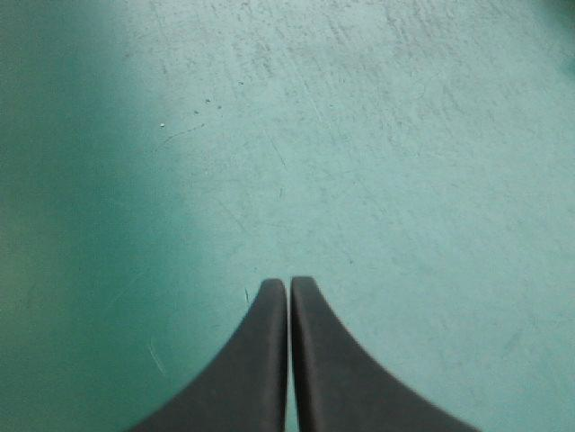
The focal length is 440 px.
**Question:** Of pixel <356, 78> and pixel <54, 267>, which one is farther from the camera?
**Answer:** Pixel <356, 78>.

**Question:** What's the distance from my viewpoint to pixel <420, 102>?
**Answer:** Approx. 33.0 centimetres.

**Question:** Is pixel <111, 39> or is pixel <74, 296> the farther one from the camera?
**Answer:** Pixel <111, 39>.

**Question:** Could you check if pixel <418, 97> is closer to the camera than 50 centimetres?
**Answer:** Yes.

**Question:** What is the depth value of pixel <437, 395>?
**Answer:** Approx. 22.4 centimetres.

